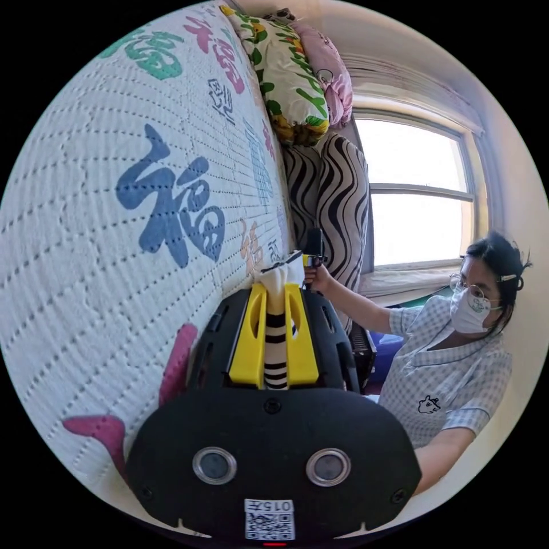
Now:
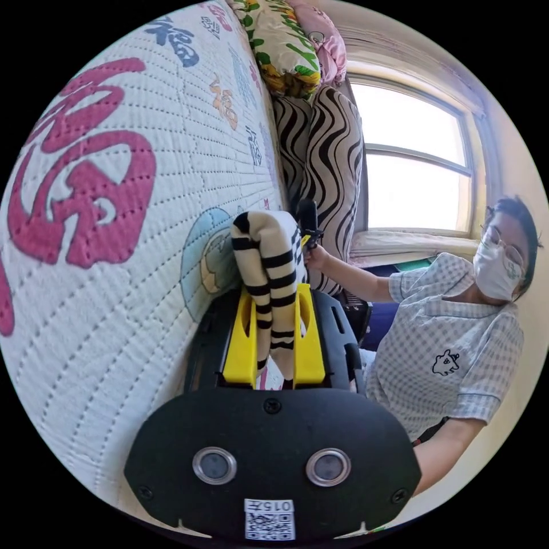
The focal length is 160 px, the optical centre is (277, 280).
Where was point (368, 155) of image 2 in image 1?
[373, 195]
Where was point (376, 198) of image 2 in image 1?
[381, 237]
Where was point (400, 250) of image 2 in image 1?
[404, 289]
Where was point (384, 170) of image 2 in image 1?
[389, 209]
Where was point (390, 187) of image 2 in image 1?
[395, 225]
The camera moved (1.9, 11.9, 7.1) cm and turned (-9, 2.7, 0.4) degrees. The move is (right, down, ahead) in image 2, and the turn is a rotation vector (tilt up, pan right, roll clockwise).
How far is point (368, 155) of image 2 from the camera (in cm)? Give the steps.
Match in image 1: (373, 195)
Lens distortion: too large to triangulate
Estimated depth ≈ 92.0 cm
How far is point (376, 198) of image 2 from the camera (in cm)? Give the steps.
Match in image 1: (381, 237)
Lens distortion: too large to triangulate
Estimated depth ≈ 106.6 cm
